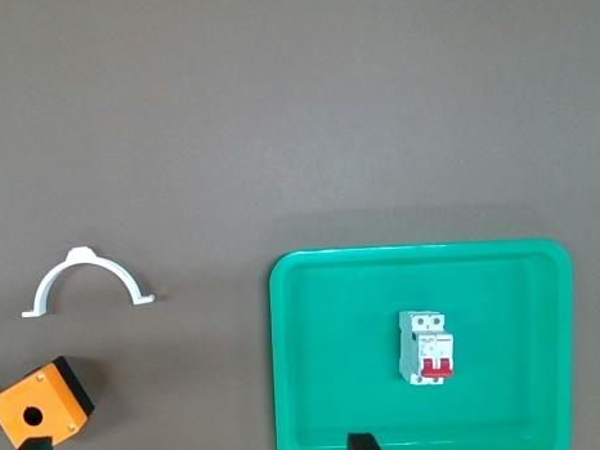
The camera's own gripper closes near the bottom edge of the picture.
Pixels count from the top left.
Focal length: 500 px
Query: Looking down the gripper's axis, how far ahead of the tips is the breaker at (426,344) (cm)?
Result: about 34.5 cm
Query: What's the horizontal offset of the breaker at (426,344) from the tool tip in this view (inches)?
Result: right: 8.5 in
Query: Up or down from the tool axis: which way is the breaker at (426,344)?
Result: down
